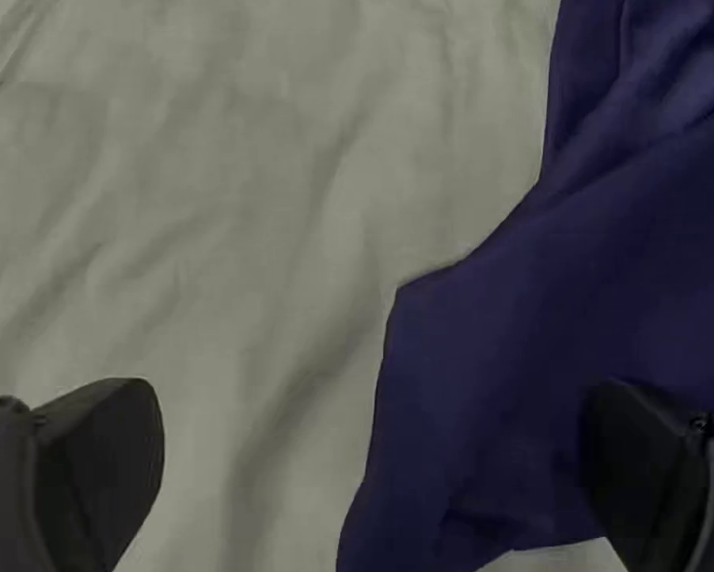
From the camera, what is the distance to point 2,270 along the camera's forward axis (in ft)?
0.556

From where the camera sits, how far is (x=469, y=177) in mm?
193

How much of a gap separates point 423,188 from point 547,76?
111 mm

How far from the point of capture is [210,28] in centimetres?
22.1

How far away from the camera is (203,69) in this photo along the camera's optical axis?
8.26 inches

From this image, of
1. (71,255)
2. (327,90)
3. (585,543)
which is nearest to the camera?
(585,543)

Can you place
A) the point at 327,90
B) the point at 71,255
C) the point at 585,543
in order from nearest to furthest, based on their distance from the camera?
the point at 585,543
the point at 71,255
the point at 327,90

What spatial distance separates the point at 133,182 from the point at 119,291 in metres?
0.052

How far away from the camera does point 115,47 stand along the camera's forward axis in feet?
0.706

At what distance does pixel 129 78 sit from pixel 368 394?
20.1cm

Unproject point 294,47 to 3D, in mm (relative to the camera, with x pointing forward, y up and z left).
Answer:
(216, 126, 35)

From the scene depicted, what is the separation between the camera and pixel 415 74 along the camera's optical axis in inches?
8.36

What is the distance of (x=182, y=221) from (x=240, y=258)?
0.032m

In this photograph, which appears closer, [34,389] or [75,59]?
[34,389]

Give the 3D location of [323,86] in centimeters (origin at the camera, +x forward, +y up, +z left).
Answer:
(20.7, 9.8, 1.7)

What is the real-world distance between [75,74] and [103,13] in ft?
0.188

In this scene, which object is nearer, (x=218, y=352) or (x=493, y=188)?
(x=218, y=352)

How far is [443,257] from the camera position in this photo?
0.180m

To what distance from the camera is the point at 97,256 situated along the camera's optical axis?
0.175 metres

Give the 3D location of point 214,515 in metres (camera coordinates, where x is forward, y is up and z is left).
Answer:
(0.145, -0.083, 0.049)

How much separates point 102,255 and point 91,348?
0.040 metres

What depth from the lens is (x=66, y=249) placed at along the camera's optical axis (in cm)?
17.5

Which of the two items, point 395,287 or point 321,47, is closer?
point 395,287
